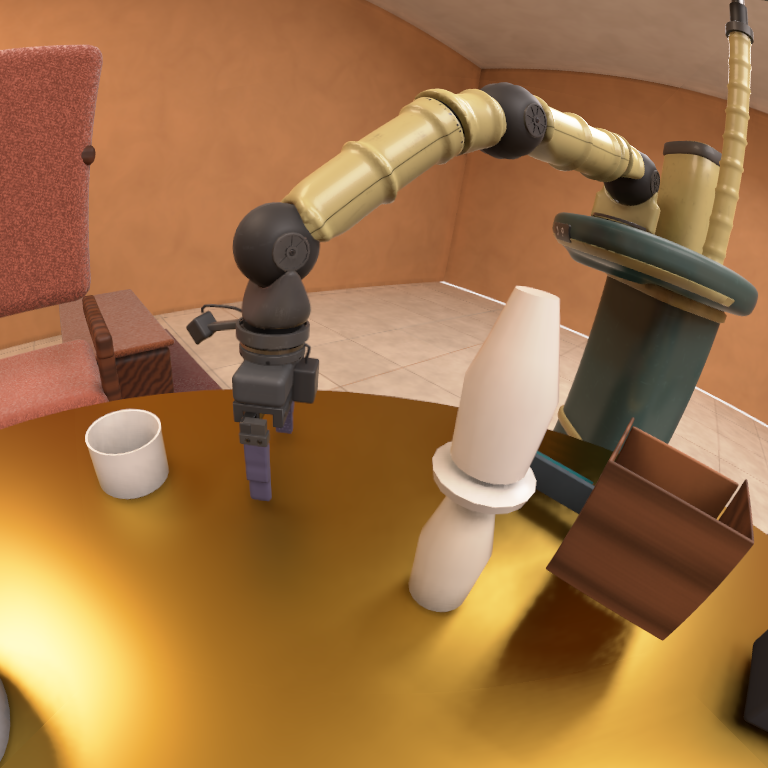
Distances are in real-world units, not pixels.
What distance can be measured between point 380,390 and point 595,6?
3656mm

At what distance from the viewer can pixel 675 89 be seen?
2.614 meters

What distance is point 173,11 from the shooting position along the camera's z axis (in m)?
1.687

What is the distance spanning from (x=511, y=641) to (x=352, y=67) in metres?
4.314

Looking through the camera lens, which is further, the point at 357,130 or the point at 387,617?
the point at 357,130

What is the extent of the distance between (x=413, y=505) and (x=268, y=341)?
9.05 inches

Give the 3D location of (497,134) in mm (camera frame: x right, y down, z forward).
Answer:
(119, -263, 346)

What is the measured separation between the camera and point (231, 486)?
39.2cm

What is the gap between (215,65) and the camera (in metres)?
2.185

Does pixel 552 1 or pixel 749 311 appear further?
pixel 552 1

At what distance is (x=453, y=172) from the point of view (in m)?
4.706

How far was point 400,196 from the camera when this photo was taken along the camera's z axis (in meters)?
4.259

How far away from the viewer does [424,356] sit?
285.5 centimetres

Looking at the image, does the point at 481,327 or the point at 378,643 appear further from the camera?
the point at 481,327

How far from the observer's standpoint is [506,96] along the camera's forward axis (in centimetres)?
33.6

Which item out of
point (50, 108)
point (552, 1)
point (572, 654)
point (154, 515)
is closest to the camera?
point (572, 654)

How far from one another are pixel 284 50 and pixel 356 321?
101.50 inches

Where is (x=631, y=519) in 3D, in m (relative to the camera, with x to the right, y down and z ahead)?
(0.176, 0.096, 0.231)

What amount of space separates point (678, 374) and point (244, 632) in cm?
80.7

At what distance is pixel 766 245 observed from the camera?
250.2 cm

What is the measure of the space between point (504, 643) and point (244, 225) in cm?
40.5

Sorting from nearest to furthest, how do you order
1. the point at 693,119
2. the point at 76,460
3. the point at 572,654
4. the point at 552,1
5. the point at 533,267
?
the point at 572,654
the point at 76,460
the point at 552,1
the point at 693,119
the point at 533,267

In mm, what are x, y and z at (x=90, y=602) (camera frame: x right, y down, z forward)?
(-243, 181, 227)
